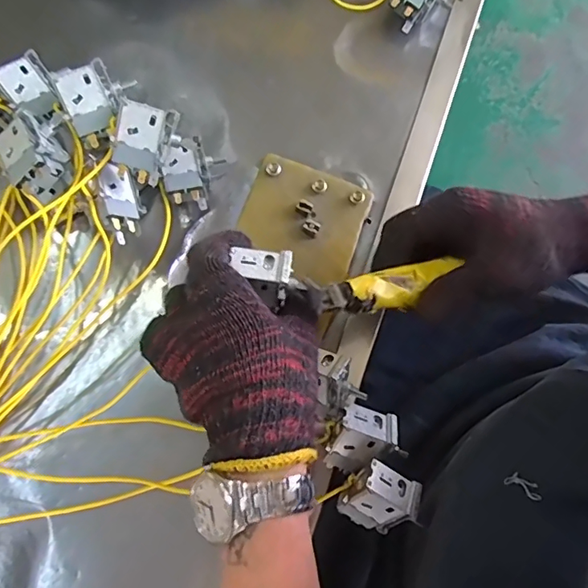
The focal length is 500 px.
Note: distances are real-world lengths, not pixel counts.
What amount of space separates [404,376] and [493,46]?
1.194 metres

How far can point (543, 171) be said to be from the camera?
128.7cm

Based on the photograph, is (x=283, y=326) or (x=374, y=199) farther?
(x=374, y=199)

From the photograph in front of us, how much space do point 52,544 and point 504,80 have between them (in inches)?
55.60

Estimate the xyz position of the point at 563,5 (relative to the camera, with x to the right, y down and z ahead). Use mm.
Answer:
(735, -788, 1360)

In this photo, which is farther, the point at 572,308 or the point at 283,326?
the point at 572,308

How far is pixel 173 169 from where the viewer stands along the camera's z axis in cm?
39.4

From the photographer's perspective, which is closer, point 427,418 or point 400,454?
point 400,454

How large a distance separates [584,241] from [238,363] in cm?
21.9

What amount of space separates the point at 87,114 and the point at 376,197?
0.756ft

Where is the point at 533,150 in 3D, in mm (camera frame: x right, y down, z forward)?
(624, -373, 1298)

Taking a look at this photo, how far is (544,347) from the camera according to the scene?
43.3 centimetres

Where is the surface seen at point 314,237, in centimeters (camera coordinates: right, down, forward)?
(1.7, -4.6, 40.4)

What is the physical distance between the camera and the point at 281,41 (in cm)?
46.6

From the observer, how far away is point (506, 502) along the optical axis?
10.96 inches

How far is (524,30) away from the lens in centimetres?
133.0

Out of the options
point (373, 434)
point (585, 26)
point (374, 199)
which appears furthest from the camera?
point (585, 26)

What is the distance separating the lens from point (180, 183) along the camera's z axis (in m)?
0.393

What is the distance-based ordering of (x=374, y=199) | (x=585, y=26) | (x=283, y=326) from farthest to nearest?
(x=585, y=26)
(x=374, y=199)
(x=283, y=326)

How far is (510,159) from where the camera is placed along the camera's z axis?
4.240ft

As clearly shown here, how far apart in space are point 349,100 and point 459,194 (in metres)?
0.173

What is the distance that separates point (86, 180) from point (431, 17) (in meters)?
0.357

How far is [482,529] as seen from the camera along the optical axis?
10.90 inches
